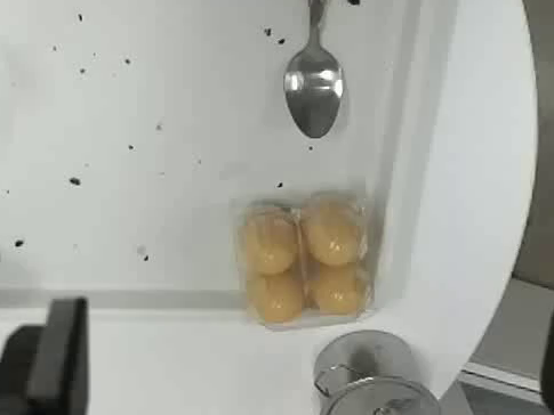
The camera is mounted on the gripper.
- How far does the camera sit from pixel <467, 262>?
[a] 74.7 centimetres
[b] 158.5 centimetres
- [a]
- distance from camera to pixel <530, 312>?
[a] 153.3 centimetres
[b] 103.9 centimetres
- [a]
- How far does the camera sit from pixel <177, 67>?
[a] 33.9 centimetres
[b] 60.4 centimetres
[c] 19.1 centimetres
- [b]
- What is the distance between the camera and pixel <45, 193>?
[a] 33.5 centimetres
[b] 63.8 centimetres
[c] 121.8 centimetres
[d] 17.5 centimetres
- [b]
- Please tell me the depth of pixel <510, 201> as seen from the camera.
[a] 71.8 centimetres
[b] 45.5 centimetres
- [a]
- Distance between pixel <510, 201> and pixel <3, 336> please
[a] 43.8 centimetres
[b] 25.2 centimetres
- [a]
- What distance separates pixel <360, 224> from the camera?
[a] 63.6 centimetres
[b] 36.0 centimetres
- [a]
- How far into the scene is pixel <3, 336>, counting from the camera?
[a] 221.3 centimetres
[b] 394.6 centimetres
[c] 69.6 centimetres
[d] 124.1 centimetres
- [c]
